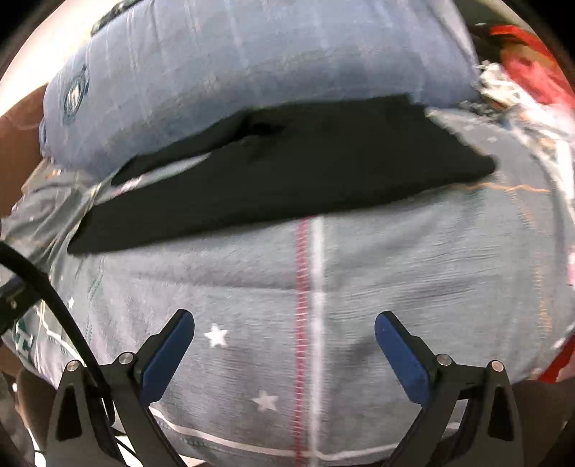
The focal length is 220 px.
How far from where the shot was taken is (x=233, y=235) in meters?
0.201

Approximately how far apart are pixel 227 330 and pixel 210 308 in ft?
0.080

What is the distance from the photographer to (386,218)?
0.182m

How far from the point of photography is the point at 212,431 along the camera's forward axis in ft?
0.399

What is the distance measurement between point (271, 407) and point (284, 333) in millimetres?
58

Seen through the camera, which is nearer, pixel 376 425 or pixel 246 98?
pixel 376 425

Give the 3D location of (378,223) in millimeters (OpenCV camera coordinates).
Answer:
(83, -21, 181)

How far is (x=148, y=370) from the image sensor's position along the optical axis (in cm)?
6.2

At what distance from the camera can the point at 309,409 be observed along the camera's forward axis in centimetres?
12.2

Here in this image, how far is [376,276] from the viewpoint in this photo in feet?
0.522

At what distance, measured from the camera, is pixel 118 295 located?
191mm

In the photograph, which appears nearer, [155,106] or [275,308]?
[275,308]

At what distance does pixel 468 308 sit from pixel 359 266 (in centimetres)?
10.4

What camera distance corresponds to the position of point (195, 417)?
0.127m

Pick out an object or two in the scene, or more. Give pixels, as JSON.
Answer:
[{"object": "black cable", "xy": [47, 287]}, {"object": "pants", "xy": [288, 180]}]

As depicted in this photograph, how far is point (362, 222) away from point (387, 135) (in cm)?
11.4

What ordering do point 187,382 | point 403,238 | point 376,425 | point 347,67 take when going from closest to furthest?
point 376,425 → point 187,382 → point 403,238 → point 347,67

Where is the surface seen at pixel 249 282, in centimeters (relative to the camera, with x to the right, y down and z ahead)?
(-2.8, 2.8, 17.5)
